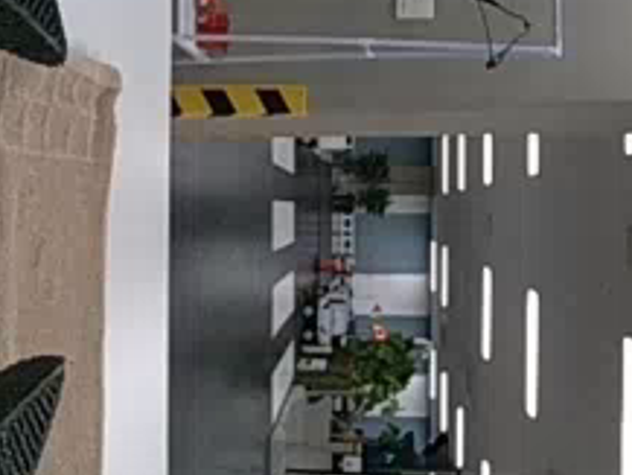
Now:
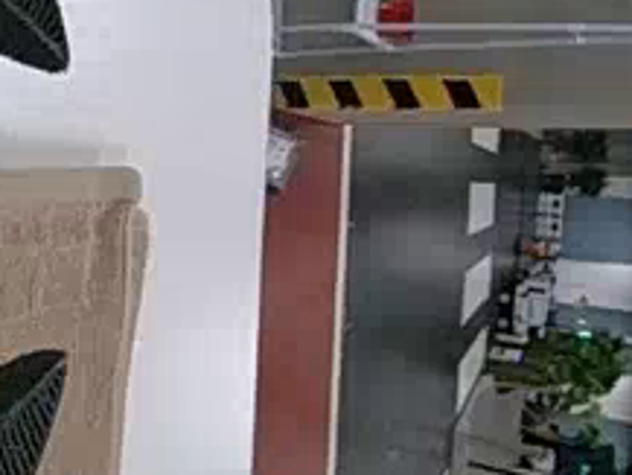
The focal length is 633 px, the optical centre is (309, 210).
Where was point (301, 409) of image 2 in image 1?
hidden
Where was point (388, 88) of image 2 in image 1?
[206, 97]
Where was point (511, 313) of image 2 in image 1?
[315, 324]
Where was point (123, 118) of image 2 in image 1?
[94, 33]
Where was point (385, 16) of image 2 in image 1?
[203, 28]
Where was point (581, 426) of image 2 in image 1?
[383, 427]
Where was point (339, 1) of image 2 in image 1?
hidden
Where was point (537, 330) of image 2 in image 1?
[339, 339]
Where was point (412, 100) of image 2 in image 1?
[228, 107]
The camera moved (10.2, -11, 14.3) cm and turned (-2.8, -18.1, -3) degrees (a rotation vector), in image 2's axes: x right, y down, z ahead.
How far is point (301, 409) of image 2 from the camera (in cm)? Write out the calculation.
In image 1: hidden, so can't triangulate
Estimated depth ≈ 297.9 cm
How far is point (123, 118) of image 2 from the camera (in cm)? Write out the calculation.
In image 1: (94, 33)
Lens distortion: small
With the camera's turn undone = (94, 33) rotated by (2.8, 18.1, 3) degrees = (310, 4)
Disparity in x = 310 - 123 = 187 px
Pixels from centre = 310 - 309 = 1 px
Depth = (focal length · move right - pixels from centre · move ahead) / disparity = (633 · 10.2 - 1 · 14.3) / 187 = (6456.6 - 14.3) / 187 = 6442.3 / 187 = 34.5 cm
